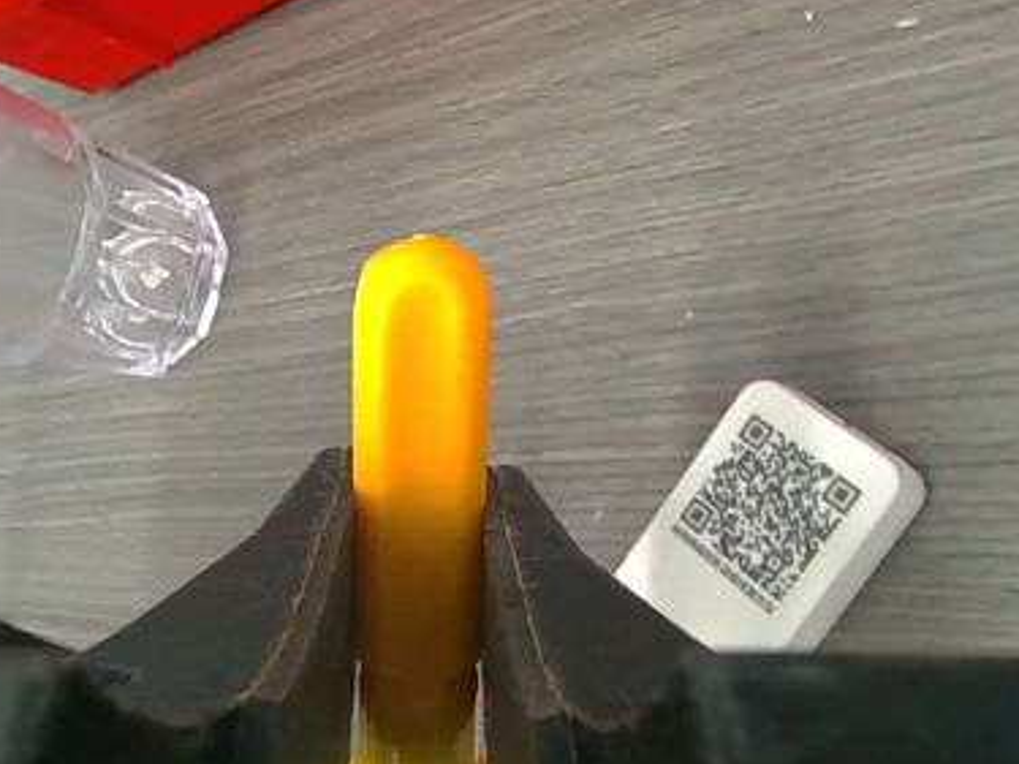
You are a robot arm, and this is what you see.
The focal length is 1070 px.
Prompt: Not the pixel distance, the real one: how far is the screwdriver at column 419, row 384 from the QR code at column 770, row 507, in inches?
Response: Around 4.1 in

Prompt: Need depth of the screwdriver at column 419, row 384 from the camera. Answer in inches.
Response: Around 4.6 in

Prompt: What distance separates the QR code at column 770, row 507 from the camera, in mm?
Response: Around 196 mm

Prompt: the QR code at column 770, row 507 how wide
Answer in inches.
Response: Around 0.9 in

